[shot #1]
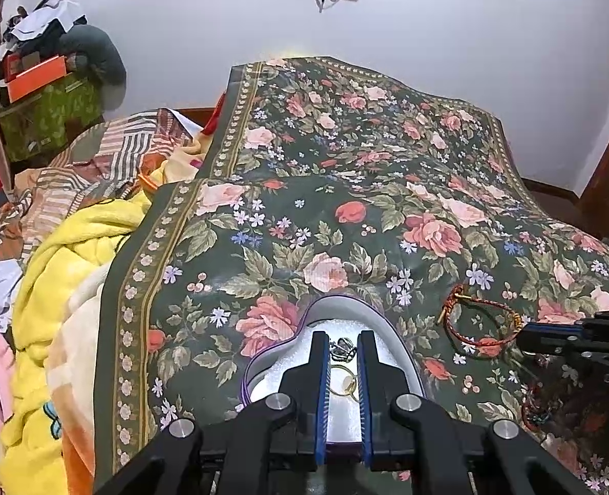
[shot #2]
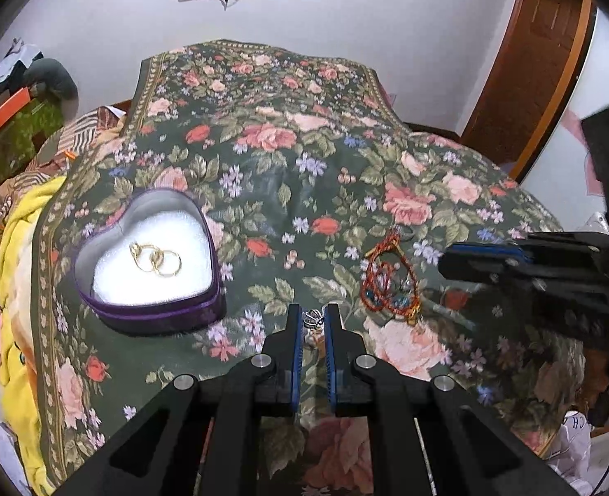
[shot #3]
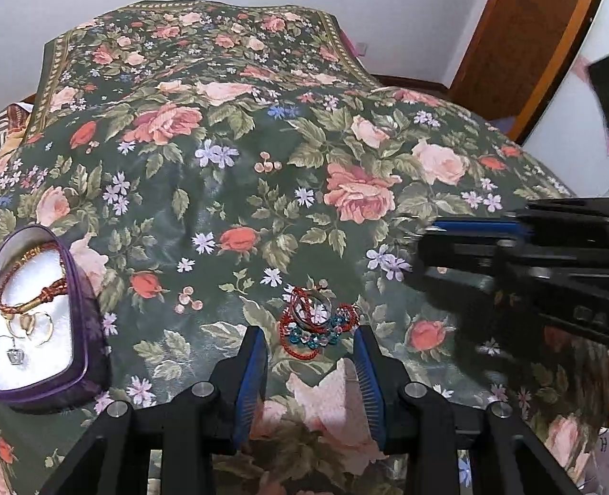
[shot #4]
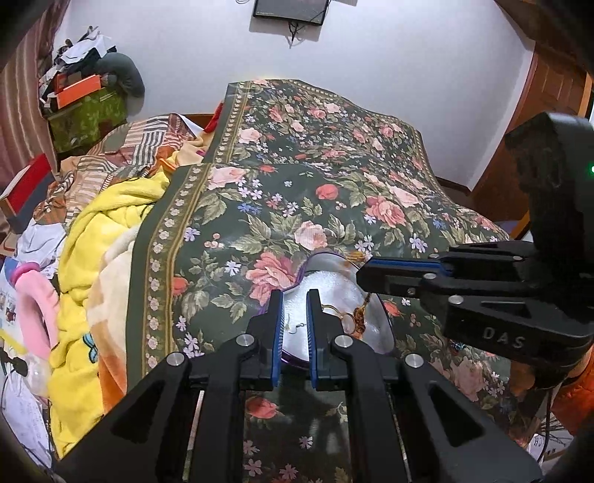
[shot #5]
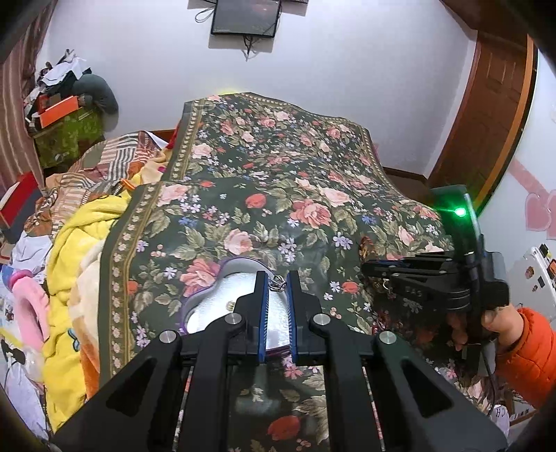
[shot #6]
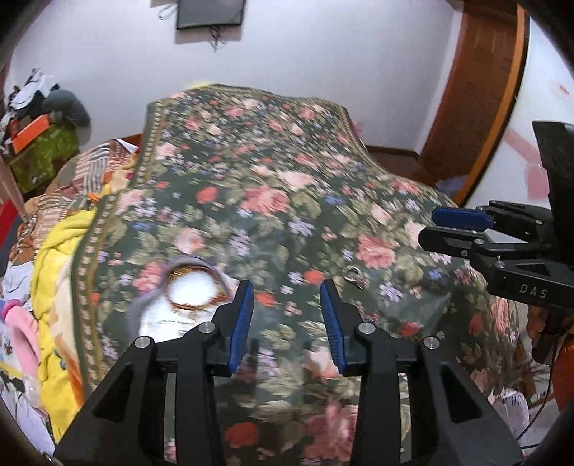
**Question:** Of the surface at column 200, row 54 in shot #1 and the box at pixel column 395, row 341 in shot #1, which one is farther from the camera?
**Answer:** the surface at column 200, row 54 in shot #1

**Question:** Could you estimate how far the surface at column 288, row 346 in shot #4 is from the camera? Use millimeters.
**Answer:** approximately 138 mm

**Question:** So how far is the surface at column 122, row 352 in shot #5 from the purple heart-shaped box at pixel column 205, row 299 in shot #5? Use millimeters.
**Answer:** approximately 127 mm

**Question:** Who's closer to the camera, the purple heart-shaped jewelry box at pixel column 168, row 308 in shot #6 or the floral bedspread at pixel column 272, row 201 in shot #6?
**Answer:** the purple heart-shaped jewelry box

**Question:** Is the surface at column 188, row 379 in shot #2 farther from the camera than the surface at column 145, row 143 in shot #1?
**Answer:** nope

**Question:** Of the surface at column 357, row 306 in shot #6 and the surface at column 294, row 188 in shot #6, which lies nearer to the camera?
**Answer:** the surface at column 357, row 306 in shot #6

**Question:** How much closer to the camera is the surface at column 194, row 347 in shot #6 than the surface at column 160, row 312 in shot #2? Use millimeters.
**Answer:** 50 mm

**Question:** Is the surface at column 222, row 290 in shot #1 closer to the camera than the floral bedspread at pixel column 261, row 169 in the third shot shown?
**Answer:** nope

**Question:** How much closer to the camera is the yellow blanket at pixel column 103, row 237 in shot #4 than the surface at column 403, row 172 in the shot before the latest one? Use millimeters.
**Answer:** 1725 mm

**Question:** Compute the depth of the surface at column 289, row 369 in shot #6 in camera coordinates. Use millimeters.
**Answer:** approximately 163 mm

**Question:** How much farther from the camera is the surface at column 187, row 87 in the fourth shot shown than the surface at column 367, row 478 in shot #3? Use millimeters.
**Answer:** 990 mm

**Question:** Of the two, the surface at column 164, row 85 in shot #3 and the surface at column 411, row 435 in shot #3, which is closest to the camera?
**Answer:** the surface at column 411, row 435 in shot #3

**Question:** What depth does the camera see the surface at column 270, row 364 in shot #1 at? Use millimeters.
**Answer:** approximately 166 mm

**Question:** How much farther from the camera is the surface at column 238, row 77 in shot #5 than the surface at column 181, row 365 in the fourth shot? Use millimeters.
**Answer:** 1088 mm

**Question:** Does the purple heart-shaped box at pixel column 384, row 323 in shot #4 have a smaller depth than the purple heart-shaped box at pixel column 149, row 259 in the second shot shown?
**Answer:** nope

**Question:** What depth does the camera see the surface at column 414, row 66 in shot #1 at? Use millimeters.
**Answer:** approximately 1272 mm

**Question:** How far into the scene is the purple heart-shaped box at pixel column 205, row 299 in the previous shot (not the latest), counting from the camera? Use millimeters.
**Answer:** approximately 175 mm

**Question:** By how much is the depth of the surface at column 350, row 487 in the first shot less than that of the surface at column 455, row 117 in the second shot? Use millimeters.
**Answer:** 1641 mm

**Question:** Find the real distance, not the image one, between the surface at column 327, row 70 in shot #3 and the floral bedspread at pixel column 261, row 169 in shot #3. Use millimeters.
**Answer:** approximately 515 mm

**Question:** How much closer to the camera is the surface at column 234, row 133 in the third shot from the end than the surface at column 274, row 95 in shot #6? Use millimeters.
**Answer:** 261 mm

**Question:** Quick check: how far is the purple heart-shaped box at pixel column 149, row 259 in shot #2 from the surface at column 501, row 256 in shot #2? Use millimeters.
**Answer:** approximately 202 mm

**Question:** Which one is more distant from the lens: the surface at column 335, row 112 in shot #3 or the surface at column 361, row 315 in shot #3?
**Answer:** the surface at column 335, row 112 in shot #3

